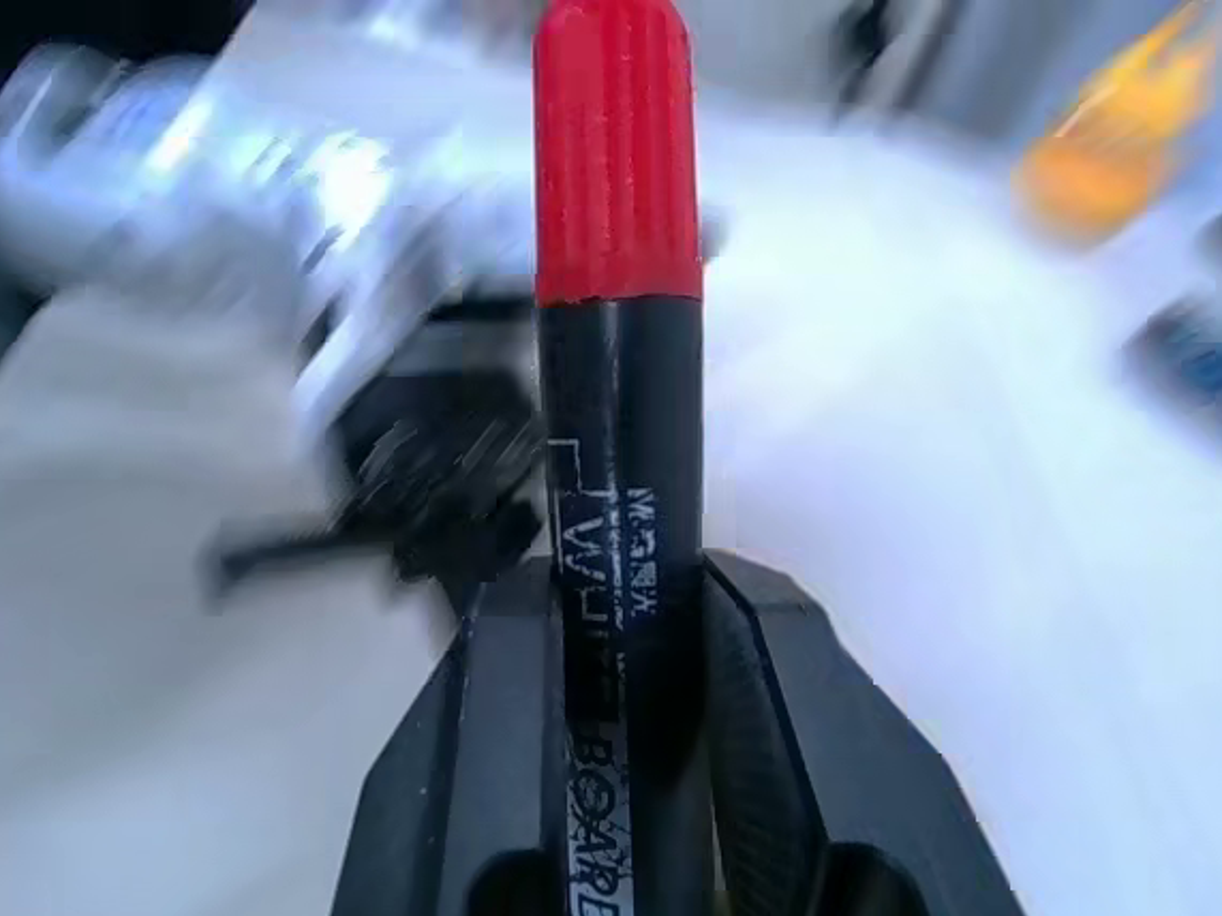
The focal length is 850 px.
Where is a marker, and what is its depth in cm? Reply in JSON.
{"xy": [621, 268], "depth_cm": 8.8}
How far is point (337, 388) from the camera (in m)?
0.206
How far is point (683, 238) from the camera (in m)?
0.090
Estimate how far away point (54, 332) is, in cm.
30.4
